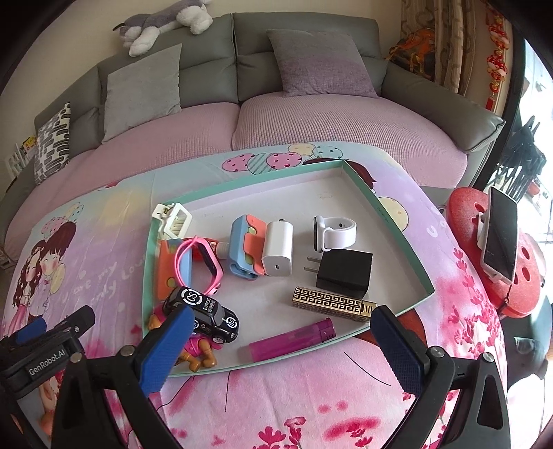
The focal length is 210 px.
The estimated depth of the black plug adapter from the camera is 0.192 m.
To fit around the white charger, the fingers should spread 0.027 m.
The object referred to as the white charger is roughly 0.057 m long.
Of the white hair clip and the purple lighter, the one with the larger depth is the white hair clip.
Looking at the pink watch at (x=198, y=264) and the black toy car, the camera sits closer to the black toy car.
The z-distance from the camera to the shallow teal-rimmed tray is 0.249 m.
